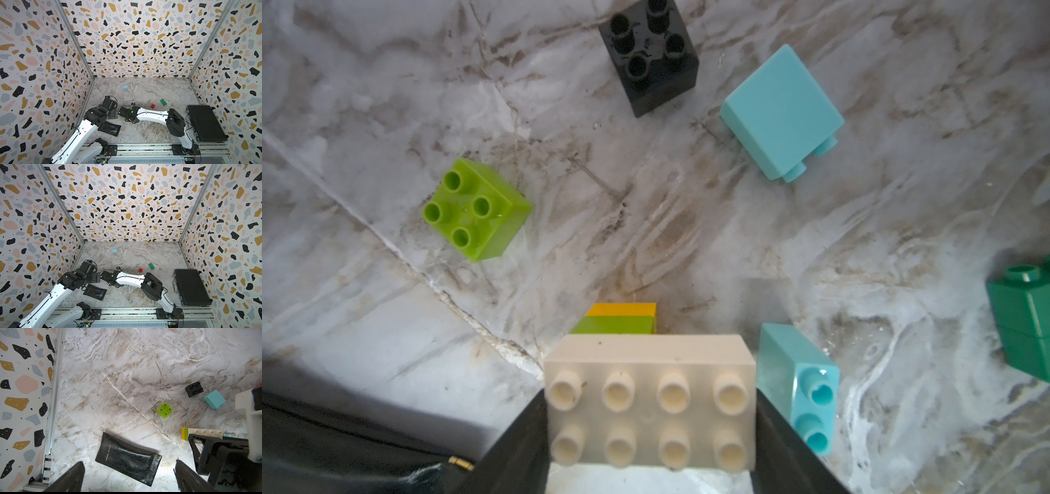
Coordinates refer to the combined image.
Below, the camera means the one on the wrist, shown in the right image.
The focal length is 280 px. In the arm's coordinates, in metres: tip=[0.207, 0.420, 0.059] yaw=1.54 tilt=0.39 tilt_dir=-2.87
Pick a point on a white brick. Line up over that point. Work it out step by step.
White brick: pixel (649, 363)
Going straight down, the gripper lands at: (652, 403)
Offset right in the picture ≈ -0.001 m
Offset up in the picture ≈ 0.020 m
Picture right, in the arm's axes = (cos(yaw), sin(yaw)) = (cos(1.54), sin(1.54)) = (0.031, 1.000)
Picture up, in the arm's axes = (-sin(yaw), cos(yaw)) = (-1.000, 0.031)
Move = offset right × picture right + offset up × picture up = -0.001 × (0.031, 1.000) + 0.020 × (-1.000, 0.031) = (-0.020, 0.000) m
Goal = tip + move = (0.207, 0.420) + (-0.020, 0.000) = (0.187, 0.420) m
Length of the move = √((-0.020)² + 0.000²) = 0.02000 m
Lined up to begin with (within 0.02 m)? 0.02000 ≥ 0.02, so no
